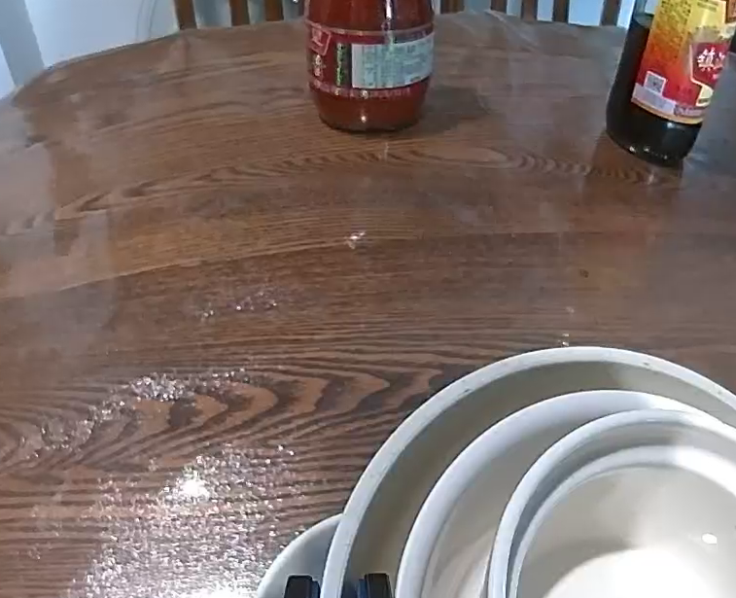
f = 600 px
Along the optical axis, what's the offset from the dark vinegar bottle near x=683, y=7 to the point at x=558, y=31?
23.5 cm.

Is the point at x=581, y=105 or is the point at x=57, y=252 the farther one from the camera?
The point at x=581, y=105.

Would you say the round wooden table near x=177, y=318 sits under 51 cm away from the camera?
Yes.

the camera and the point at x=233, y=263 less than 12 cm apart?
No.

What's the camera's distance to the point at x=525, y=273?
27.1 cm.

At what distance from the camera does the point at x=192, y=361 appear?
23.2 cm.

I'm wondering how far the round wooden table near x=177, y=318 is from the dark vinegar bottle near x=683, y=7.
31.1 cm.

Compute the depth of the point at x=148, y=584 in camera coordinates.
16.9 cm.

